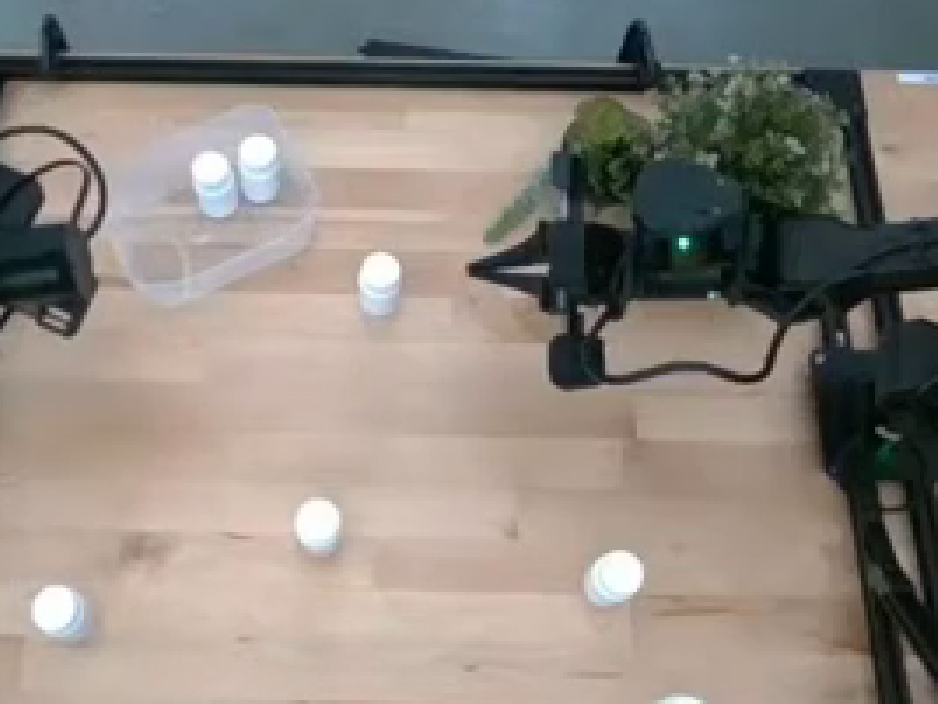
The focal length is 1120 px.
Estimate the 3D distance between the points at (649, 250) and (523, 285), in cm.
10.5
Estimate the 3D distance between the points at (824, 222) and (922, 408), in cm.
22.0
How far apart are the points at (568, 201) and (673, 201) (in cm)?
13.3
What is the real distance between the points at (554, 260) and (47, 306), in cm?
41.2
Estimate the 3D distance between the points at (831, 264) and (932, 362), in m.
0.182
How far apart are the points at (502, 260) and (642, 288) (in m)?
0.119
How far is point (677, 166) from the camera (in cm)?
79.3
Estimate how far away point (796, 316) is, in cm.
81.4
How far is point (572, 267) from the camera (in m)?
0.816
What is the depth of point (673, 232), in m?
0.777
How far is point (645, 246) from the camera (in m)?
0.853
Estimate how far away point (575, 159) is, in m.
0.884
